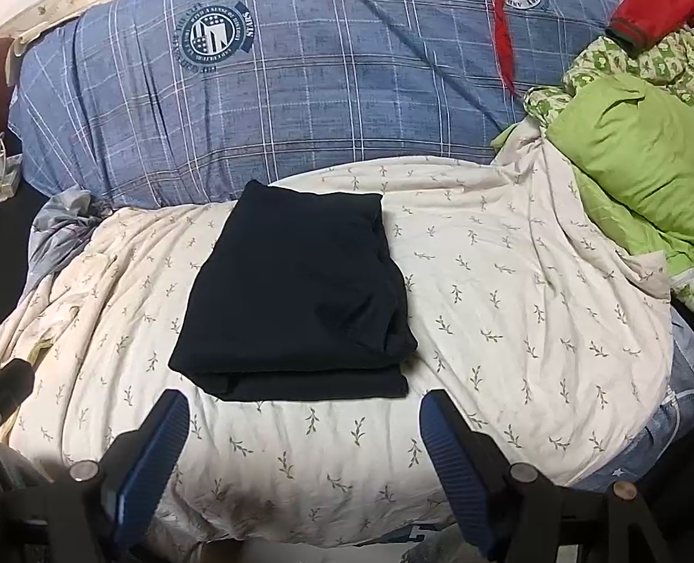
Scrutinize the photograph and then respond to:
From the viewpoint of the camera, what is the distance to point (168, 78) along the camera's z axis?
59.9 centimetres

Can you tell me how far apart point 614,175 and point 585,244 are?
13.0 cm

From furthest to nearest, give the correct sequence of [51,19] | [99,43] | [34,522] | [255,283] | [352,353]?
[51,19] → [99,43] → [255,283] → [352,353] → [34,522]

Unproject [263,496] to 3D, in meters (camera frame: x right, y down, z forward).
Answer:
(-0.078, 0.211, 0.328)

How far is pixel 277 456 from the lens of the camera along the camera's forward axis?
33.6 centimetres

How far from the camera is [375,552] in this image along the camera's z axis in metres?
0.589

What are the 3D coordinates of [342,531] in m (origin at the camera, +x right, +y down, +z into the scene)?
(0.002, 0.266, 0.349)

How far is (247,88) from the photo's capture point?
24.38 inches

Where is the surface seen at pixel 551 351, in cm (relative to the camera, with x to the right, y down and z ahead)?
(22.8, 7.4, 37.9)

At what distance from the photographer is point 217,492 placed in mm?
329

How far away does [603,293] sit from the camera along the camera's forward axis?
0.422 m

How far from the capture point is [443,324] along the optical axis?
416 mm

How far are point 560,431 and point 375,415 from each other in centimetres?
19.6

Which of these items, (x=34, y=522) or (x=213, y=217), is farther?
(x=213, y=217)

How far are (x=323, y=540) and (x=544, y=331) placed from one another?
0.343 meters

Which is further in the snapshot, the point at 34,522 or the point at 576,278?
the point at 576,278

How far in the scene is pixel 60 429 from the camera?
0.342 meters

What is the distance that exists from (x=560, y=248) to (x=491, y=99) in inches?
12.89

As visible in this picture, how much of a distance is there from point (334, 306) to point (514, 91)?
0.580 metres

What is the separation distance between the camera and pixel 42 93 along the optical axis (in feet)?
1.872

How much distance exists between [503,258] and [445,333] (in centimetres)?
15.2

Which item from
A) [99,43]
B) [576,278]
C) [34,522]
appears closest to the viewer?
[34,522]
